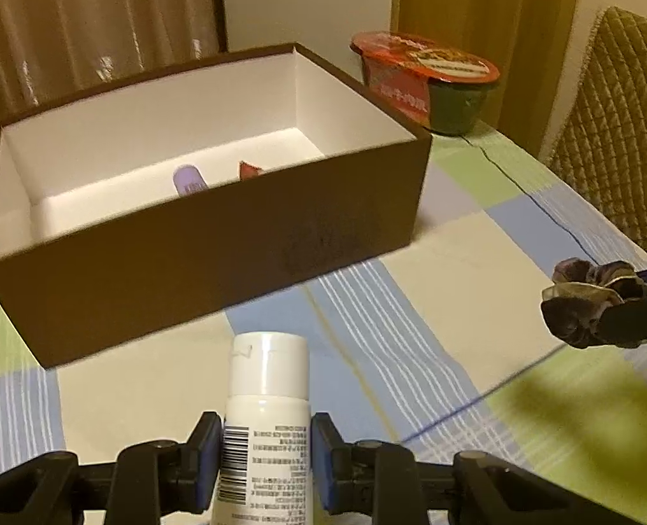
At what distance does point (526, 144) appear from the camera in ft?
3.410

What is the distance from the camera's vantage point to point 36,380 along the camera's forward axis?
313mm

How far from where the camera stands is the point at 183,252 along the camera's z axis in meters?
0.315

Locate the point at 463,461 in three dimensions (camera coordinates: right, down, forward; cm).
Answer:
(3.0, 4.1, 9.1)

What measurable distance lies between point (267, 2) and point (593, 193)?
84.3 centimetres

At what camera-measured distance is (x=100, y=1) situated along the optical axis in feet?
3.563

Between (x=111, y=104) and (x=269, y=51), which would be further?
(x=269, y=51)

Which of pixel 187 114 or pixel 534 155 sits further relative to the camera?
pixel 534 155

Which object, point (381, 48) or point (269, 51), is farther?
point (381, 48)

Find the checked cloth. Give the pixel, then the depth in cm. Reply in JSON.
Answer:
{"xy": [437, 258], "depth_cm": 43.2}

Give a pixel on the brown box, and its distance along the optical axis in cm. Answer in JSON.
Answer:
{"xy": [201, 238], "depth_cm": 31.7}

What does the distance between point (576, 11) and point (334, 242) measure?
88.8 cm

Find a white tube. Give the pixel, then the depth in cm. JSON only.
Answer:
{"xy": [269, 411], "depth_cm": 13.4}

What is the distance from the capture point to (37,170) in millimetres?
445

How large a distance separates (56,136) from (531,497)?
1.676 feet

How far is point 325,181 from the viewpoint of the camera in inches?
13.26

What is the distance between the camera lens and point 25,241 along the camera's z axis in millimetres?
383

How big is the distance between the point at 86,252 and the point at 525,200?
450mm

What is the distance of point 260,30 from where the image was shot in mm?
1104

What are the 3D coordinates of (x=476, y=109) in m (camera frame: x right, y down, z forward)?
(0.195, -0.195, 0.561)
